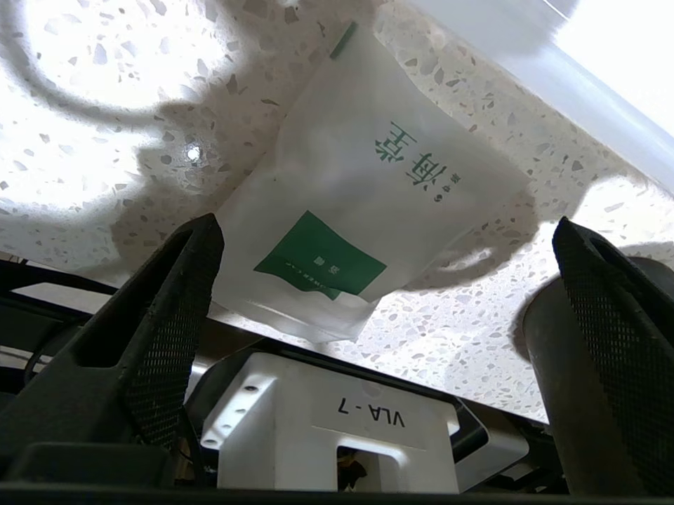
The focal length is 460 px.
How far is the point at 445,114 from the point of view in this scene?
121mm

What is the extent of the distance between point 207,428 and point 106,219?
298 mm

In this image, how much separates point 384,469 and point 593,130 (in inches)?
12.69

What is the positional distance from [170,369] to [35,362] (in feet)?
0.906

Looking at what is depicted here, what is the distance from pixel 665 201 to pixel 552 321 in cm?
5.5

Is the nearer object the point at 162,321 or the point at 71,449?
the point at 71,449

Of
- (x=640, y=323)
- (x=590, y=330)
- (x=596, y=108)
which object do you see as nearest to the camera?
(x=640, y=323)

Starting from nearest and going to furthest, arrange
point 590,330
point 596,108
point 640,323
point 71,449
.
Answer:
point 71,449, point 640,323, point 590,330, point 596,108

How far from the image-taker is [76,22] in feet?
0.353

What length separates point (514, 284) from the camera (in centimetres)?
17.4

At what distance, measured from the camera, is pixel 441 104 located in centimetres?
12.4

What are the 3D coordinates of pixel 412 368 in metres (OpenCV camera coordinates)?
(0.035, 0.054, 0.210)

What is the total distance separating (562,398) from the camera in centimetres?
15.5

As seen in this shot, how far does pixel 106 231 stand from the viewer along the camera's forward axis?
0.150 metres

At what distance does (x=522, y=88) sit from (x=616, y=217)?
6.3 centimetres

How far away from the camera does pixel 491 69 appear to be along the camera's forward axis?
118 millimetres

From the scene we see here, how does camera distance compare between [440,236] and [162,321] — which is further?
[440,236]

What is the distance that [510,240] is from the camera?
0.158m

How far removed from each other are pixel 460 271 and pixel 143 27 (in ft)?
0.406

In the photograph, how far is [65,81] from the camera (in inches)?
4.59

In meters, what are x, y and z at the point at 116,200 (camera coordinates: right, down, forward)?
(-0.067, -0.016, 0.142)

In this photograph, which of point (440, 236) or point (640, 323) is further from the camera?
point (440, 236)

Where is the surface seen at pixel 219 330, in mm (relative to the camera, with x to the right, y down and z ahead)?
(-86, 57, 340)
